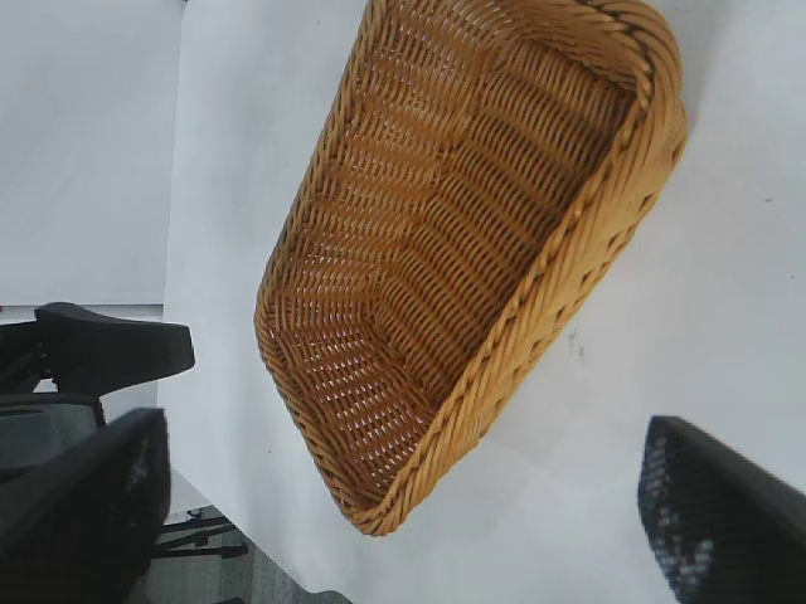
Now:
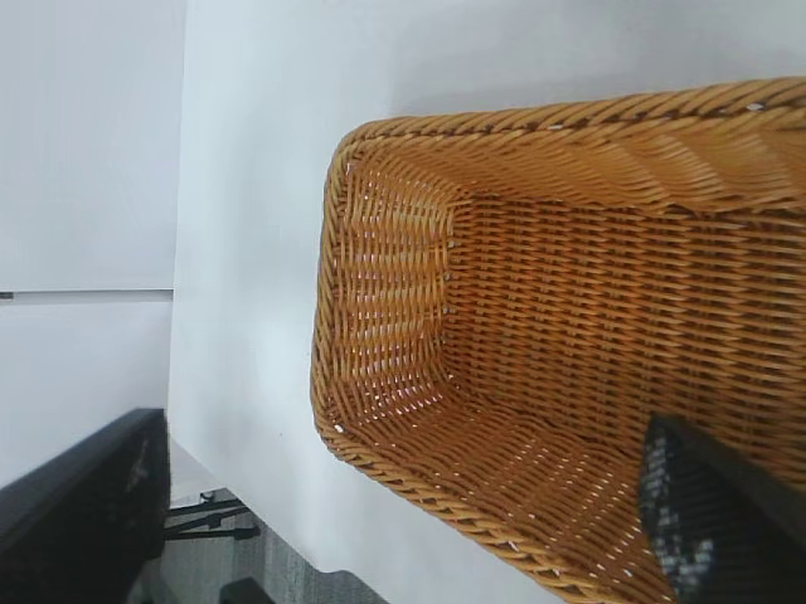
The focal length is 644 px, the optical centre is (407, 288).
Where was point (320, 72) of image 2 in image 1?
[313, 90]
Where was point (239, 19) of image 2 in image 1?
[234, 37]
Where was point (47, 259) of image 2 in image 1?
[36, 273]
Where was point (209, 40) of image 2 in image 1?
[204, 58]
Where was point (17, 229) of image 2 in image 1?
[7, 243]
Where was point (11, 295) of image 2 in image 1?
[2, 308]
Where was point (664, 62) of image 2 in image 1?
hidden
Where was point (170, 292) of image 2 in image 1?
[160, 307]
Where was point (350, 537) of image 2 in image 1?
[338, 556]
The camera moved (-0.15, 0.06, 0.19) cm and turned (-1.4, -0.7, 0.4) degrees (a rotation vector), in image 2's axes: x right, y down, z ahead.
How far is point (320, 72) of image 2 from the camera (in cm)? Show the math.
Same point in image 1: (313, 90)
Lens distortion: small
Corrected for the turn = (313, 90) rotated by (1.4, 0.7, -0.4) degrees = (319, 74)
Shift in y = 74 - 72 = 2 px, too small to triangulate
Depth by eye ≈ 53.5 cm
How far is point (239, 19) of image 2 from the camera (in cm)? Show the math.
Same point in image 1: (234, 37)
Lens distortion: small
Corrected for the turn = (234, 37) rotated by (1.4, 0.7, -0.4) degrees = (239, 21)
Shift in y = 21 - 19 = 2 px, too small to triangulate
Depth by eye ≈ 64.4 cm
